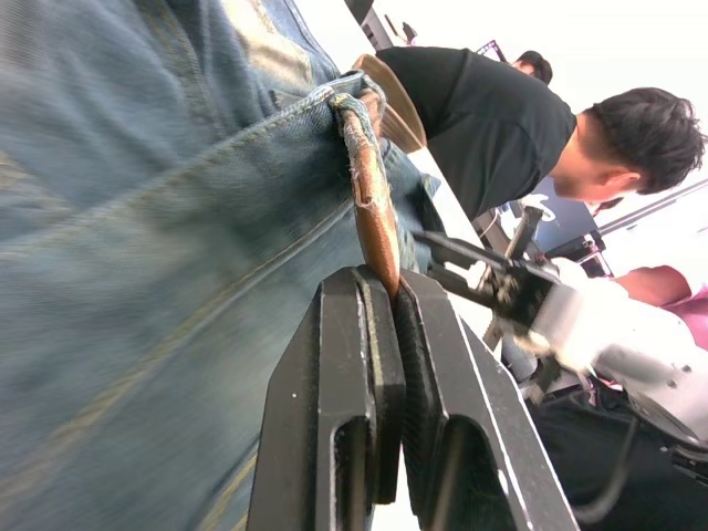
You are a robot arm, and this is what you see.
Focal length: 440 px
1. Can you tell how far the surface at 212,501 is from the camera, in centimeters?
Roughly 11.4 cm.
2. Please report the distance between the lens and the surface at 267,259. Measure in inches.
Roughly 4.9 in.
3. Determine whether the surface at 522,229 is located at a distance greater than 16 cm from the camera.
Yes.
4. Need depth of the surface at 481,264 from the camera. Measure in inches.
Roughly 12.1 in.
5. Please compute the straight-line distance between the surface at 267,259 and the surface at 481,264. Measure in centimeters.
Roughly 21.5 cm.
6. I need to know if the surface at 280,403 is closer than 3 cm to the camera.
No.
